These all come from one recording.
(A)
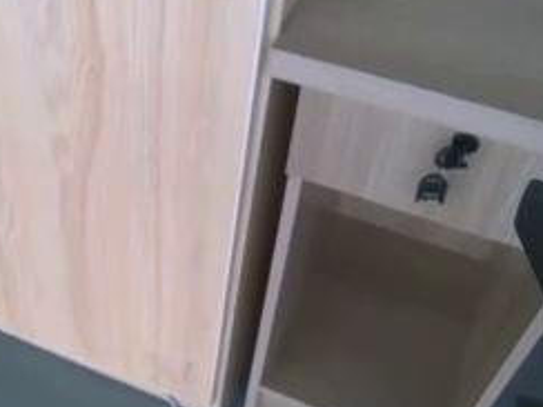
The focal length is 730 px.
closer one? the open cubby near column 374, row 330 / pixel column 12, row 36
Pixel column 12, row 36

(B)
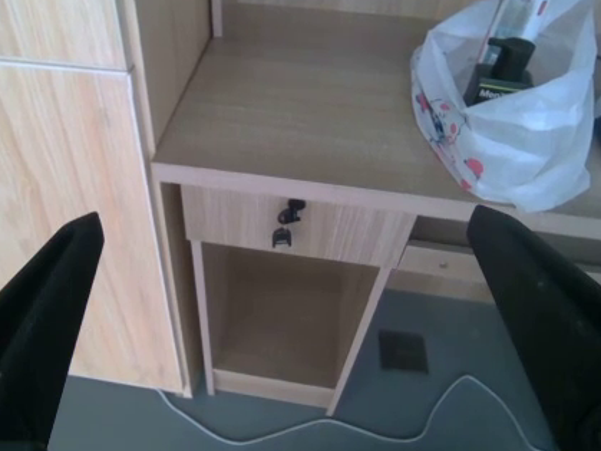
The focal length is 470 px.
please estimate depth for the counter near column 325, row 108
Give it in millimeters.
602 millimeters

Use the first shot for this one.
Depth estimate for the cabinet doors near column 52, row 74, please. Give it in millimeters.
657 millimeters

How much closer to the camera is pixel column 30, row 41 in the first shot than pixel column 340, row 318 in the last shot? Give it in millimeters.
311 millimeters

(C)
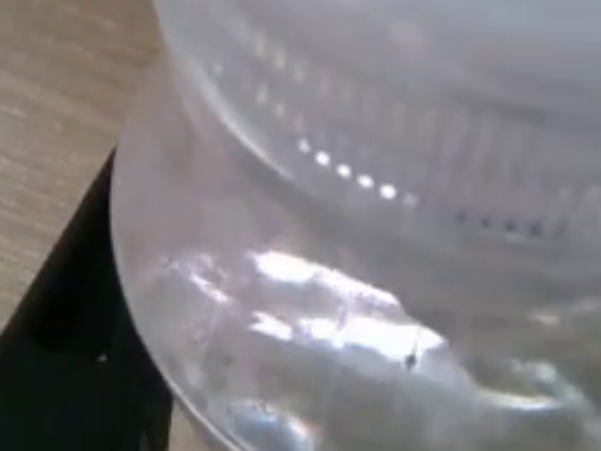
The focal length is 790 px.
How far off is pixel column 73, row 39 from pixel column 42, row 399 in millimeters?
178 millimeters

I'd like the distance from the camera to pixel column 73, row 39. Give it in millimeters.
234 millimeters

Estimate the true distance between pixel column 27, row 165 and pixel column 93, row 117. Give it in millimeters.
23 millimeters

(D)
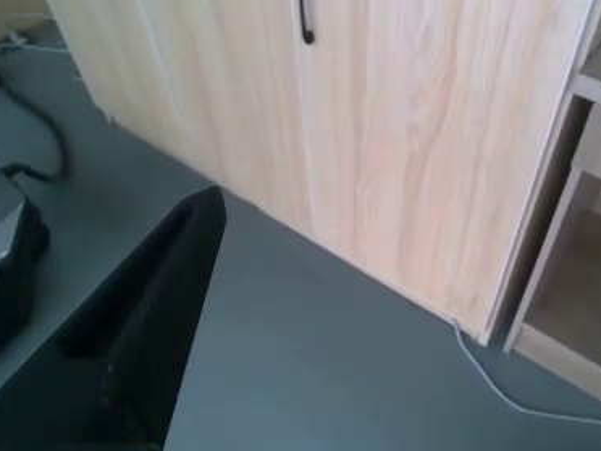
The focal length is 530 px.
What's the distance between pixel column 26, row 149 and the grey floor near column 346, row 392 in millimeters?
1014 millimeters

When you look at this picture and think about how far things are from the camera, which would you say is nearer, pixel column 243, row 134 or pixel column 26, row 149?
Pixel column 243, row 134

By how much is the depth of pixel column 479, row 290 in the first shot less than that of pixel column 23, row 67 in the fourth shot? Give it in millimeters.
573 millimeters

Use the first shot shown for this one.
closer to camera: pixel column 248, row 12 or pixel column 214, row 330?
Pixel column 248, row 12

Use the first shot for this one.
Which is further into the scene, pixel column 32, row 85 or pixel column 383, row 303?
Pixel column 383, row 303

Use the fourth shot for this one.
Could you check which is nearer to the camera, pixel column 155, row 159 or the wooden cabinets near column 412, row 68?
The wooden cabinets near column 412, row 68

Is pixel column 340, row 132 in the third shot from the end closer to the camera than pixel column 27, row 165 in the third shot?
No

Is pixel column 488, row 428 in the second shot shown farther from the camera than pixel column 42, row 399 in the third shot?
Yes

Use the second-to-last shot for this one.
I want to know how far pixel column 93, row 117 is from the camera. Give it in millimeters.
228 millimeters

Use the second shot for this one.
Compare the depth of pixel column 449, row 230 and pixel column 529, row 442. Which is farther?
Pixel column 529, row 442

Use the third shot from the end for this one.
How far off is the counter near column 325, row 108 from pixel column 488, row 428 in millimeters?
771 millimeters

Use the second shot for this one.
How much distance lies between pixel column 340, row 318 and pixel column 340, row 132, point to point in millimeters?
481 millimeters

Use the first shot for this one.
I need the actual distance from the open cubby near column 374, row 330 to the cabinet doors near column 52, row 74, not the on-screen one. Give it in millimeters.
586 millimeters

